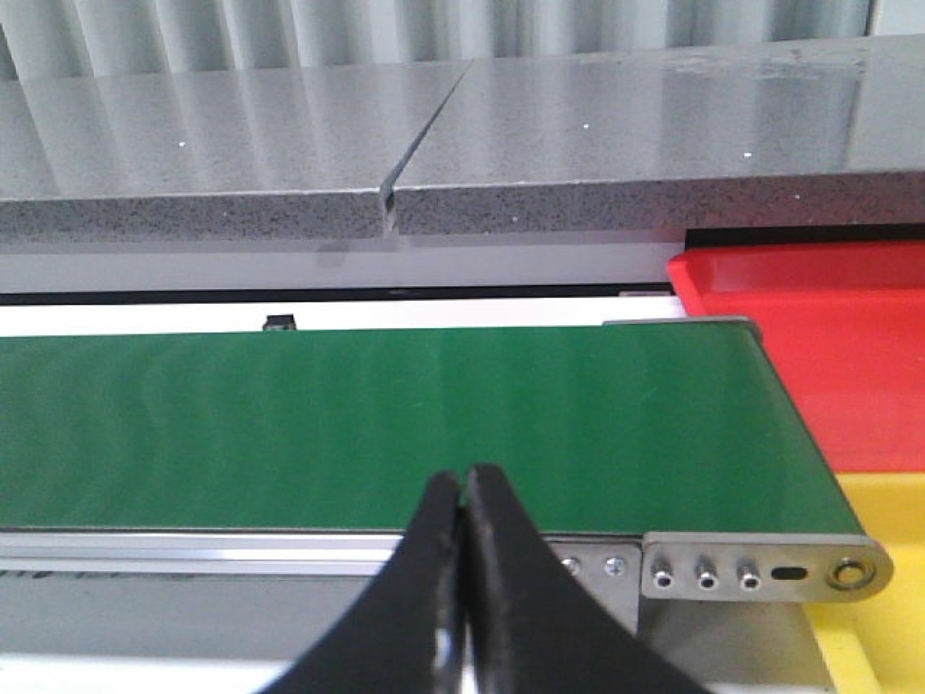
teleop check: sideways distance from claw to the yellow plastic tray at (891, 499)? Give it in inches. Reply in plain English.
Estimate: 7 inches to the right.
Does the TCP fall short of the yellow plastic tray after 12 inches along its heading? (yes/no)
no
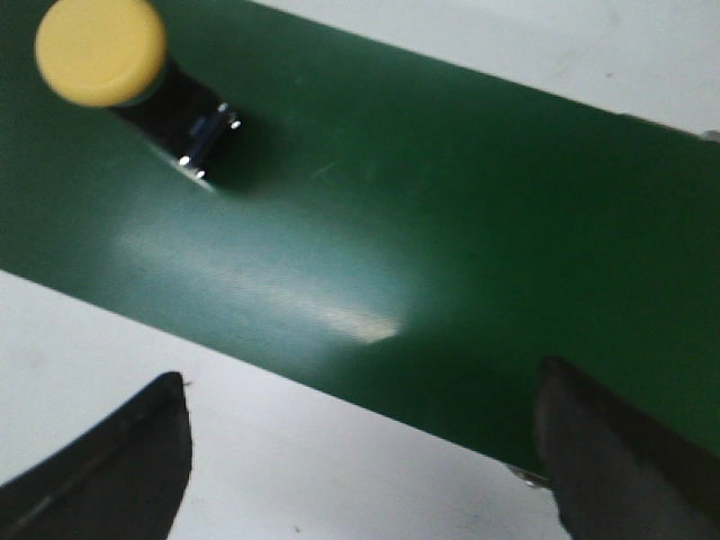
teleop check: sideways distance from claw to the yellow button? Give it in inches. Reply in plain English.
Estimate: 3 inches to the left.
Does the TCP fall short of the yellow button after 1.5 inches along its heading? (yes/no)
yes
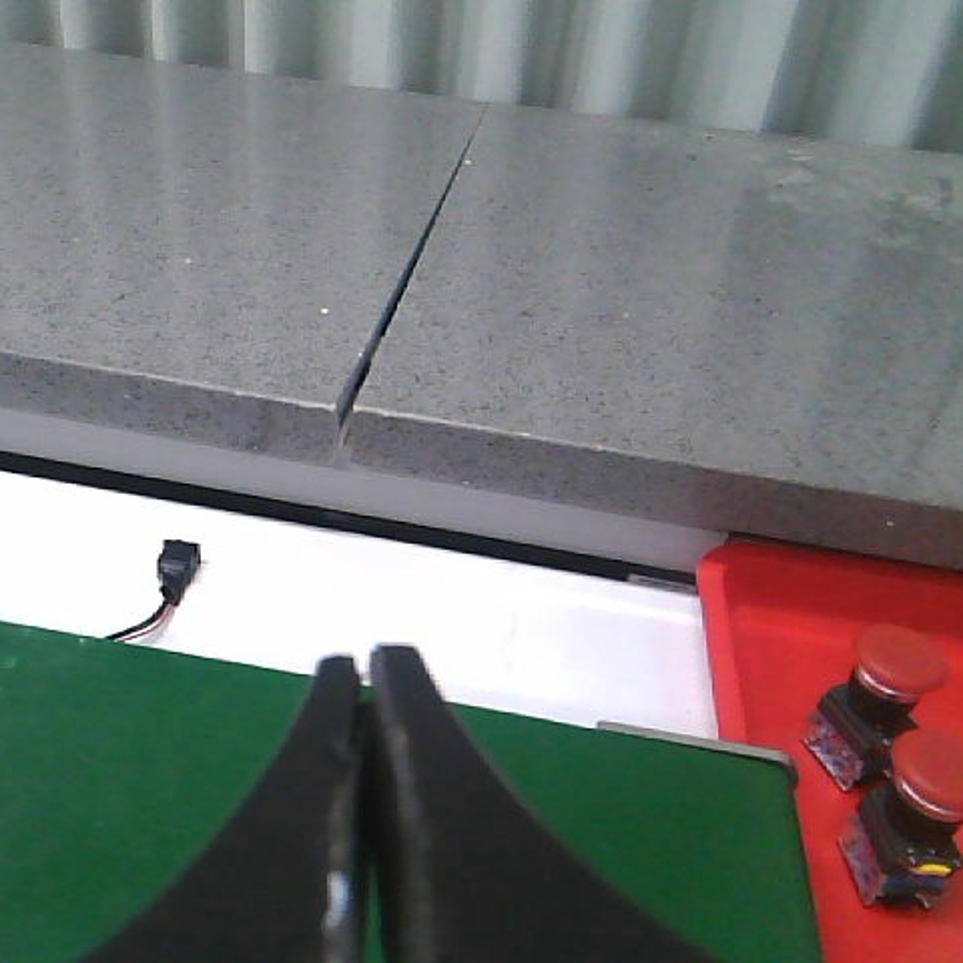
teleop check: sideways distance from claw to the red button at (941, 773)? Give it in inches. Reply in plain English.
Estimate: 9 inches to the right.
Does the TCP fall short of the red button at (941, 773) after 20 inches along its heading? (yes/no)
no
